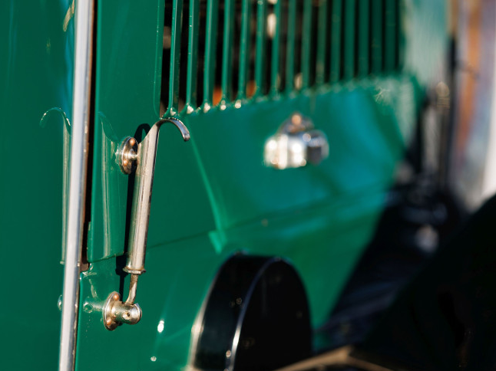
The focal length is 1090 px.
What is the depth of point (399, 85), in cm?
118.5
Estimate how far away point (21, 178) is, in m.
0.79
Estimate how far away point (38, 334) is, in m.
0.81
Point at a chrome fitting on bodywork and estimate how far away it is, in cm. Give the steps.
Pixel: (138, 219)
Opposite edges: (118, 325), (157, 121)
Apparent size = √((157 - 118)² + (325 - 121)²) = 208 px
Actual size ≈ 16.0 cm
Distance from the camera = focal length × actual size / apparent size = 1090 × 16.0 / 208 = 83.8 cm
